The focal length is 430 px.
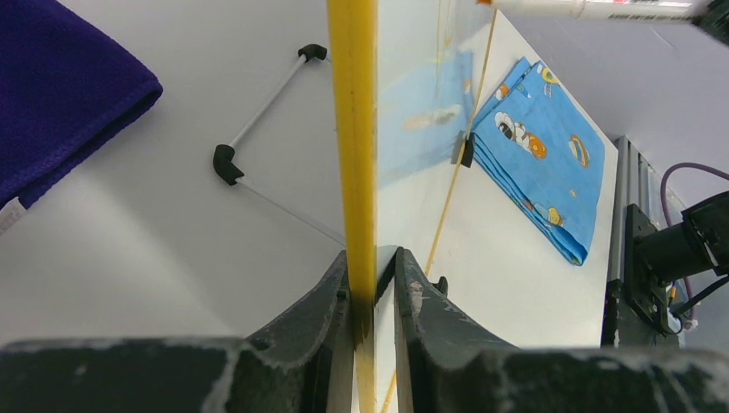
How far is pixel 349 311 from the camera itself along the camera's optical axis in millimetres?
103

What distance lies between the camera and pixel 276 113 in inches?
11.92

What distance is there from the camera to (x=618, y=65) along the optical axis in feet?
2.295

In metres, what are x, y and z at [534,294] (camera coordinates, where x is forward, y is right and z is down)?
(0.381, 0.153, 0.079)

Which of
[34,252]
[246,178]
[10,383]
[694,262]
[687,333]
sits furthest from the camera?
[687,333]

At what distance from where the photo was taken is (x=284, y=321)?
0.089 metres

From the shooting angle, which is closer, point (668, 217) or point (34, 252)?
point (34, 252)

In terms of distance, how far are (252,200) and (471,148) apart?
9.49 inches

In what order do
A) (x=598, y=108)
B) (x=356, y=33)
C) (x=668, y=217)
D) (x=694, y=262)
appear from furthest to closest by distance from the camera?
(x=598, y=108)
(x=668, y=217)
(x=694, y=262)
(x=356, y=33)

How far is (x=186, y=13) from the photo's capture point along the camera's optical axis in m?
0.298

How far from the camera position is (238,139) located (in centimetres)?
27.3

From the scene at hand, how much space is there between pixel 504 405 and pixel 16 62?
0.256 m

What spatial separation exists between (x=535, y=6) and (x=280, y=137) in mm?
195

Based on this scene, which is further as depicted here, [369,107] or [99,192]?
[99,192]

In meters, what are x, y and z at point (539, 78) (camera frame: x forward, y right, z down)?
(0.599, 0.248, -0.181)

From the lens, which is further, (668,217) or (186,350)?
(668,217)

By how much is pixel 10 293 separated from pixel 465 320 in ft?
0.608

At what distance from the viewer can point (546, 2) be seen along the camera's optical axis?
0.134 m

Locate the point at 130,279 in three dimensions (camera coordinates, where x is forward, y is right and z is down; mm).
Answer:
(204, -109, 34)

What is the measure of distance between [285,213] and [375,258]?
17.6 centimetres

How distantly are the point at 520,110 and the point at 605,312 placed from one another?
24.9 cm

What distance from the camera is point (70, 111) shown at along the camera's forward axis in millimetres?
208

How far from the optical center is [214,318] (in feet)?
0.711
